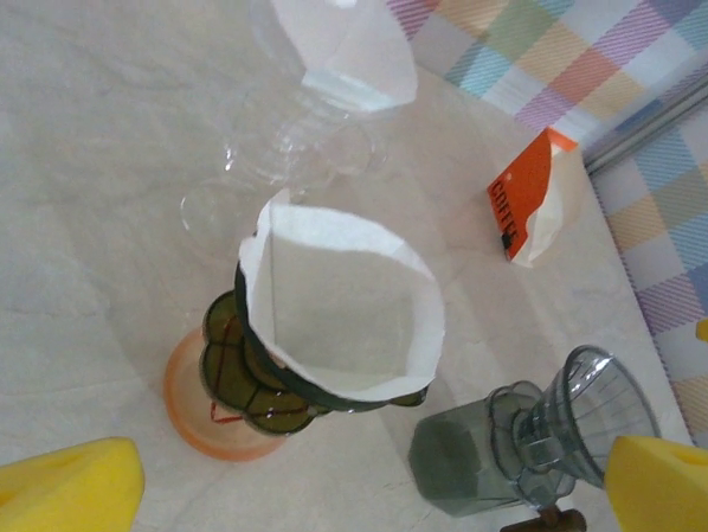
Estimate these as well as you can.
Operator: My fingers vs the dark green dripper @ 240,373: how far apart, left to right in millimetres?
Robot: Left: 72 millimetres
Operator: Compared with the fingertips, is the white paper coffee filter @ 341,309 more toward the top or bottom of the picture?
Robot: Top
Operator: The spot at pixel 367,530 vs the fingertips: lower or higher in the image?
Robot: Lower
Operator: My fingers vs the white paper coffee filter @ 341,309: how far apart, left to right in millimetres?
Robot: Left: 16 millimetres
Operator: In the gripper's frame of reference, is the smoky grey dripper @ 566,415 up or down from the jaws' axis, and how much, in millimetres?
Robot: Down: 126 millimetres
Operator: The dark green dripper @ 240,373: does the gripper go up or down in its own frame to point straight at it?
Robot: Down
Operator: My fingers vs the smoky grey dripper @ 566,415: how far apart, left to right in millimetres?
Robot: Right: 122 millimetres
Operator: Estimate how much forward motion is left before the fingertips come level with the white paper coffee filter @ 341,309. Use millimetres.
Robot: 160 millimetres
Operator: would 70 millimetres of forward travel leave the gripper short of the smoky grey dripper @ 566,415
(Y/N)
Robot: Y
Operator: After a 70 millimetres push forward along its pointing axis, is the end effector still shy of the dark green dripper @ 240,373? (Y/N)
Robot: Y
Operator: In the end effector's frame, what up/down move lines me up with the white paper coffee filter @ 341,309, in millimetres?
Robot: Down: 54 millimetres
